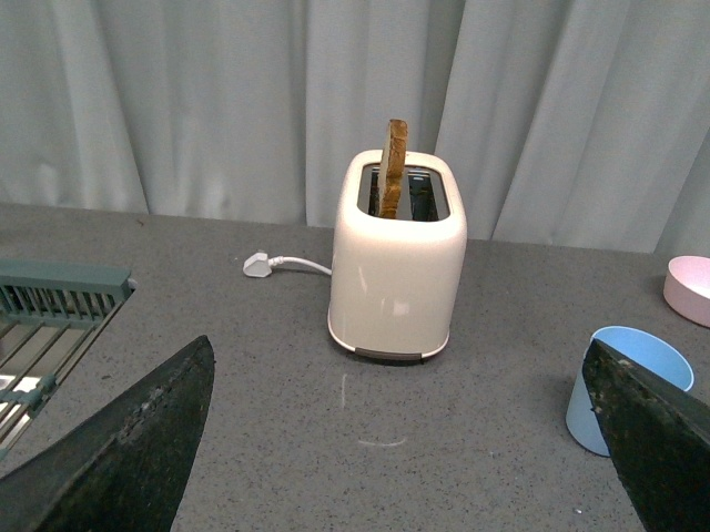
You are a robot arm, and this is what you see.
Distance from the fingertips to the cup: 39.8 cm.
